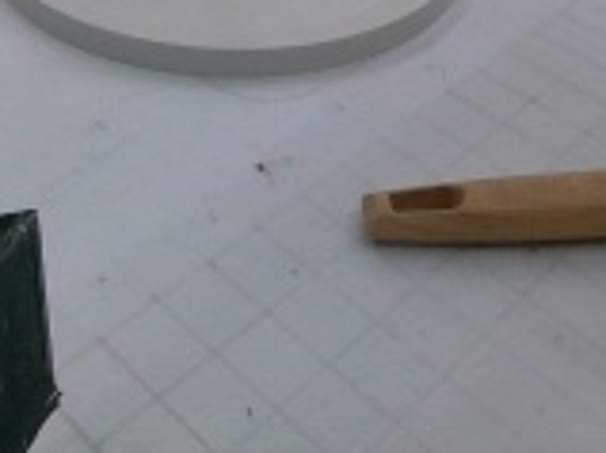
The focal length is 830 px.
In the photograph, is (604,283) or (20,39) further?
(20,39)

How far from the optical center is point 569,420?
8.49 inches

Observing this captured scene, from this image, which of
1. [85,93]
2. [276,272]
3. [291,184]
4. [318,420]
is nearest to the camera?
[318,420]

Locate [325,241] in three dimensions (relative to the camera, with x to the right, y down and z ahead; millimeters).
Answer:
(7, 5, 250)

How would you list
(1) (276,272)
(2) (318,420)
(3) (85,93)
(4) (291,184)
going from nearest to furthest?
(2) (318,420)
(1) (276,272)
(4) (291,184)
(3) (85,93)

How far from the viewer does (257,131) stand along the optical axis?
281 millimetres

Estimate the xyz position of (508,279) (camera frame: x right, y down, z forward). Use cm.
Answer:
(6.1, 1.6, 24.6)

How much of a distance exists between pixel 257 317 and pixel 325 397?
0.031 meters

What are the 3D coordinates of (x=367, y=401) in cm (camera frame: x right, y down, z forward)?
(1.7, 4.5, 21.5)

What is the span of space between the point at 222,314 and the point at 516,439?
3.30 inches

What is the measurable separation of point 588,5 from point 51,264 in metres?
0.247

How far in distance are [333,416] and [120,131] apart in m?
0.124

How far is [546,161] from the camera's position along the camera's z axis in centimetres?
28.1

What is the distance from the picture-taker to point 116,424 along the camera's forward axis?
20.5 centimetres

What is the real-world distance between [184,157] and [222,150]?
0.013 m

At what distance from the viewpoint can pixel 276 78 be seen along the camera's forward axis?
11.82 inches

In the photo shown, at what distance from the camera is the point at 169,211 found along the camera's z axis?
25.3cm

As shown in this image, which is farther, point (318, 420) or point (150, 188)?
point (150, 188)

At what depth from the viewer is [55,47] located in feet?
0.994

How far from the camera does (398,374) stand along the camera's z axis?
22.1 centimetres

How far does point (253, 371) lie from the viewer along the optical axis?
0.714 feet

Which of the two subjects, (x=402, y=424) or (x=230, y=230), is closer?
(x=402, y=424)

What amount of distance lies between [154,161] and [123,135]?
0.016m
